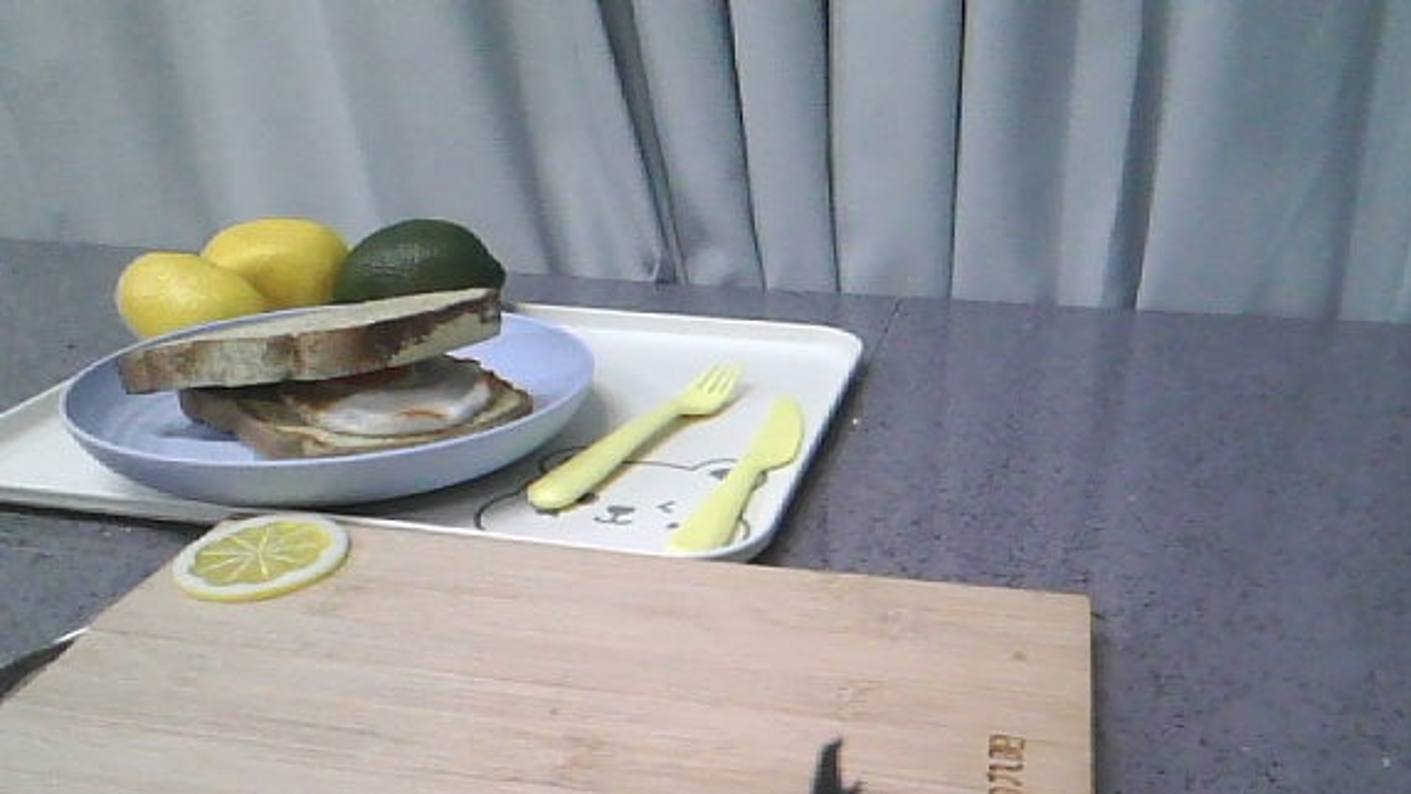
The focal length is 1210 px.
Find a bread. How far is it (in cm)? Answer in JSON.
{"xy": [376, 334], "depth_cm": 48.6}
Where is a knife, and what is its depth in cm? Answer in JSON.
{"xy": [709, 528], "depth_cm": 48.3}
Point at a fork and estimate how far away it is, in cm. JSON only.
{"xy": [556, 491], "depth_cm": 51.0}
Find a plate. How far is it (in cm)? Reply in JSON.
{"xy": [144, 454], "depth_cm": 47.6}
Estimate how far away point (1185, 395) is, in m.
0.62
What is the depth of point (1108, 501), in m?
0.52
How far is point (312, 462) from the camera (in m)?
0.46
